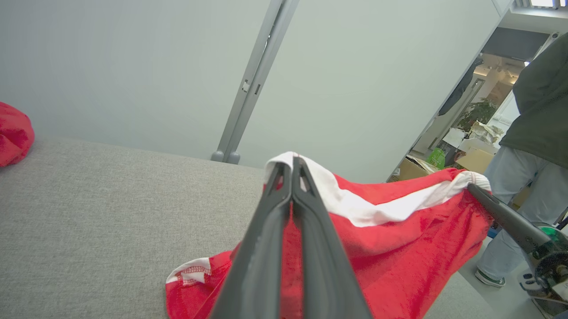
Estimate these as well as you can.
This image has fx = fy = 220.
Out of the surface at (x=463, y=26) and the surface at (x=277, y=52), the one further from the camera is the surface at (x=463, y=26).
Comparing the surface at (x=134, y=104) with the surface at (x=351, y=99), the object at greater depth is the surface at (x=351, y=99).
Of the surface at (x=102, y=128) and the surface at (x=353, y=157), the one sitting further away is the surface at (x=353, y=157).
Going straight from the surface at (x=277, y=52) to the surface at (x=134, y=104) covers 41.7 cm.
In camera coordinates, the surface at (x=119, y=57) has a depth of 49.2 cm.
